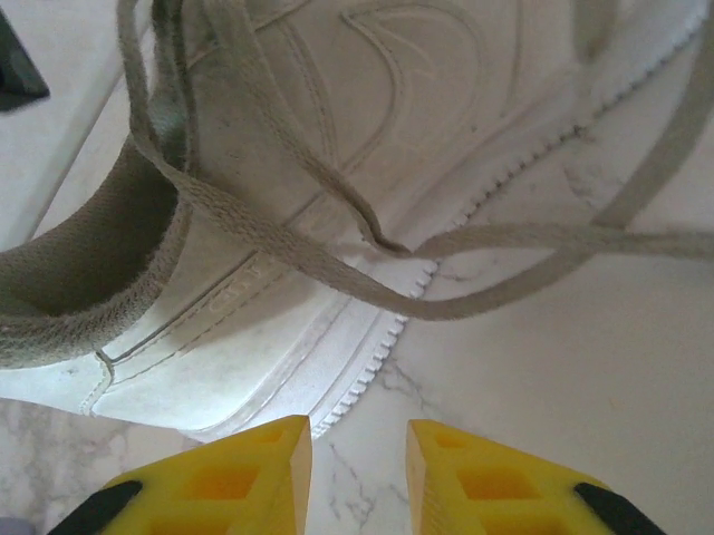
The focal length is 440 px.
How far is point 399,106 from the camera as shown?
100mm

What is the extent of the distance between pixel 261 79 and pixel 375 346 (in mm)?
94

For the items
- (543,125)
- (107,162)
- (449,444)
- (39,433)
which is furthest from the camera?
(107,162)

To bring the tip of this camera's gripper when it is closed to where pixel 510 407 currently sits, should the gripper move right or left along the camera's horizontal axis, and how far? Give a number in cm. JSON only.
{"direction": "right", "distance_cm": 4.2}

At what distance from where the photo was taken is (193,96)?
0.09 metres

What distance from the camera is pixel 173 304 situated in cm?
9.5

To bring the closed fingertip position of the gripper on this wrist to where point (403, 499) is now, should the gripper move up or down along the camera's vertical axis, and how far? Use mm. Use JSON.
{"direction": "down", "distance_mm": 33}

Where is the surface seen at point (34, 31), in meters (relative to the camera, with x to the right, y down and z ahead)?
(-0.414, -0.308, 0.559)

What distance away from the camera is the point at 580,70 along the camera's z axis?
0.408 feet

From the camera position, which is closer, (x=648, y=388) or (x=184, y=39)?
(x=184, y=39)

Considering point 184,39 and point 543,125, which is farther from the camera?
point 543,125

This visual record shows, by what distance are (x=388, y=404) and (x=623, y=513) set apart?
93 mm

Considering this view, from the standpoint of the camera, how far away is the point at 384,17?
9.3 centimetres

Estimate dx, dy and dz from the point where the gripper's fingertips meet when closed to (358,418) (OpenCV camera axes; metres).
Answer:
(0.000, 0.015, 0.058)

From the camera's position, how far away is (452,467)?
0.229 ft

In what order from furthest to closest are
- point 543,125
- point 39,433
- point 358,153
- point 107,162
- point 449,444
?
point 107,162
point 39,433
point 543,125
point 358,153
point 449,444

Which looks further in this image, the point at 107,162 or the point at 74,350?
the point at 107,162

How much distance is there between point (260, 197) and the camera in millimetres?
92

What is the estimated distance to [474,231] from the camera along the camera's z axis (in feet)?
0.49

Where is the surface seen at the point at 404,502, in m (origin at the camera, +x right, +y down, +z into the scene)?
(0.014, 0.069, 0.130)

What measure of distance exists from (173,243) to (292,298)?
3.2cm

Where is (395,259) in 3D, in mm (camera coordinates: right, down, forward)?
(13, -4, 144)

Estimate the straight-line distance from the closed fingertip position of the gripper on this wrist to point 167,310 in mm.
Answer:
50

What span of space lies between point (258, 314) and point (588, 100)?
120 millimetres

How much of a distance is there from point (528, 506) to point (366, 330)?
8.6 cm

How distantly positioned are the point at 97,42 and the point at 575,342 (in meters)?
0.73

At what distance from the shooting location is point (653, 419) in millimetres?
102
